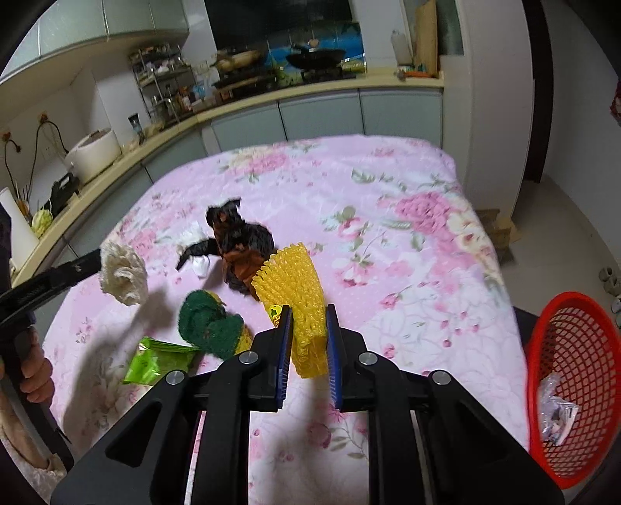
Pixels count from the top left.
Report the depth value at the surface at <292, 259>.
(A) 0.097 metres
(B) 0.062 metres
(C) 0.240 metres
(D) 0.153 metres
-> D
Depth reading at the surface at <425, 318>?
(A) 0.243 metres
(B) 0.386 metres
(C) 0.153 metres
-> C
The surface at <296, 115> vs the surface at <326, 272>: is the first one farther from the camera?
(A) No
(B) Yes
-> B
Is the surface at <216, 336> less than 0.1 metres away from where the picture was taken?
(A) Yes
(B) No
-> B
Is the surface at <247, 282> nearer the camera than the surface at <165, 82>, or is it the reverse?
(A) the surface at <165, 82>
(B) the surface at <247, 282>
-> B
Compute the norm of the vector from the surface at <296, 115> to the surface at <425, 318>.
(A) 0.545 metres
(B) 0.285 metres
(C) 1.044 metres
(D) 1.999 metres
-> C
